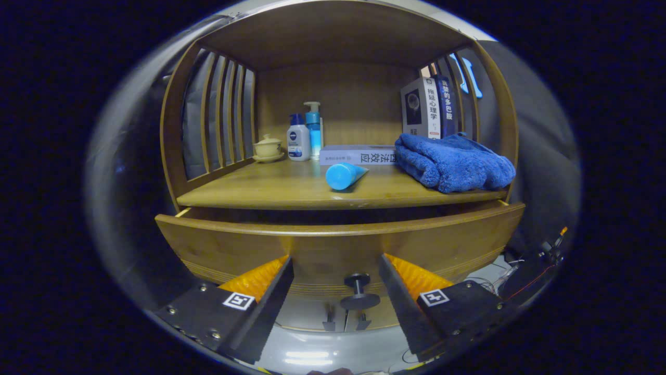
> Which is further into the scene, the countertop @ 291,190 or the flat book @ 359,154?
It would be the flat book.
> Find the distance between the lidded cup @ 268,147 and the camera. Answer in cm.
It's roughly 38.5 centimetres from the lens.
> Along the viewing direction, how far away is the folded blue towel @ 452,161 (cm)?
It's roughly 15.9 centimetres from the lens.
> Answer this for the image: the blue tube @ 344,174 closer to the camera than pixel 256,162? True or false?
true
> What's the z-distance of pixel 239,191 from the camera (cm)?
20.5 centimetres, roughly.
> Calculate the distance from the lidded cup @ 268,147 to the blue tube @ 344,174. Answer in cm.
About 29.4 centimetres.
